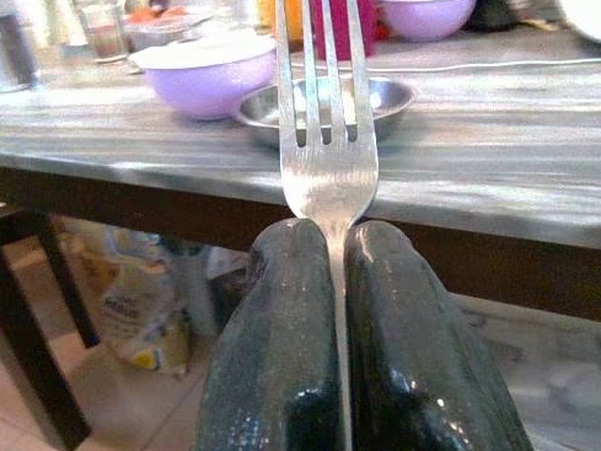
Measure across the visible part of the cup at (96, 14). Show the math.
Actual size ≈ 7.5 cm
Endpoints: (79, 19), (122, 7)
Size in pixels = sqrt((122 - 79)^2 + (19 - 7)^2) = 45 px
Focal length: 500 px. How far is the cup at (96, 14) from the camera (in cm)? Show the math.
Distance from the camera = focal length * actual size / size in pixels = 500 * 7.5 / 45 = 83.3 cm
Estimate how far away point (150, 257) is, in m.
1.030
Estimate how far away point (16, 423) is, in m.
1.078
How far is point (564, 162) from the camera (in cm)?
33.8
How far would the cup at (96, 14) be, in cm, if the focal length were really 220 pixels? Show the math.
Distance from the camera = focal length * actual size / size in pixels = 220 * 7.5 / 45 = 36.7 cm
